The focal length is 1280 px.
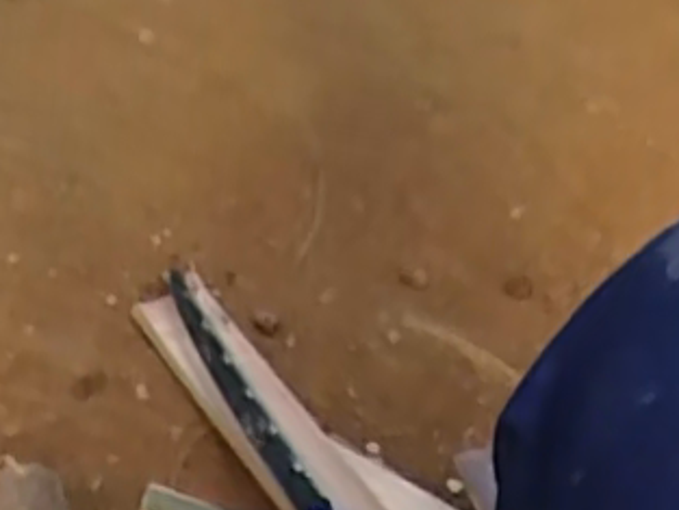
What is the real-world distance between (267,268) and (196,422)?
24.5 centimetres

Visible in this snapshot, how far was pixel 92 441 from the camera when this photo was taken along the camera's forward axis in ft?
3.277

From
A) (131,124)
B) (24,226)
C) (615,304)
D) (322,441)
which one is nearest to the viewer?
(615,304)

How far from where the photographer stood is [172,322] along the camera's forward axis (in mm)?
1094

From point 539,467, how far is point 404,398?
656 millimetres

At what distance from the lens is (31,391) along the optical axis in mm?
1009

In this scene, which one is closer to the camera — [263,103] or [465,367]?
[465,367]

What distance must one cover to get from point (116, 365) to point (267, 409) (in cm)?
13.9

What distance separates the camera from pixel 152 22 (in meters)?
1.541

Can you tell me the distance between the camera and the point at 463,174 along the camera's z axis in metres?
1.445

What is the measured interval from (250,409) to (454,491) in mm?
187

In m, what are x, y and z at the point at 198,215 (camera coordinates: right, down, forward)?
(-0.141, -0.039, 1.282)

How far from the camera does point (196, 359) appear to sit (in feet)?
3.493

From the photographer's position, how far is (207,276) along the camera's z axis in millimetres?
1202

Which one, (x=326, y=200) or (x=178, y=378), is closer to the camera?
(x=178, y=378)

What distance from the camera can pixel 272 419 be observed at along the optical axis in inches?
40.00

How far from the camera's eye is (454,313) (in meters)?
1.245

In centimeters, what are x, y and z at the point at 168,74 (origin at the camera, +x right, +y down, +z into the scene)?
(-19.6, -20.6, 147.5)

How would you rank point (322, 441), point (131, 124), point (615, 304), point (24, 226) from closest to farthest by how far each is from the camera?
point (615, 304)
point (322, 441)
point (24, 226)
point (131, 124)

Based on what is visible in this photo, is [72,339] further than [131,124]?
No

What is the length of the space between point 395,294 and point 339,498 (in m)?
0.321

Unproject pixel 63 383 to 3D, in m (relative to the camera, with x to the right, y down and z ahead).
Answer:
(-0.224, 0.104, 1.027)

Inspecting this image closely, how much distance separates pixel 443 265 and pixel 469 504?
0.347 metres
